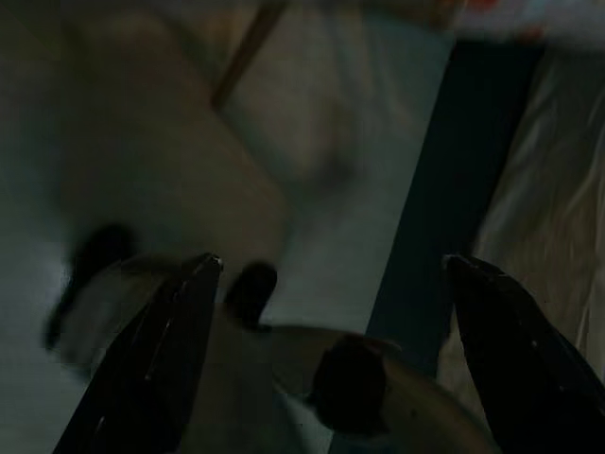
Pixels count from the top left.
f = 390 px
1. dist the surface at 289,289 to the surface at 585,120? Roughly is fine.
approx. 55 cm
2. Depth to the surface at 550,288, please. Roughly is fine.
approx. 54 cm
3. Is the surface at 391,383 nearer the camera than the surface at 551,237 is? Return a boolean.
true
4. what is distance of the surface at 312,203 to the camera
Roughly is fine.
approx. 75 cm
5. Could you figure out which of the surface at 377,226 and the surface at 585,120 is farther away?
the surface at 377,226
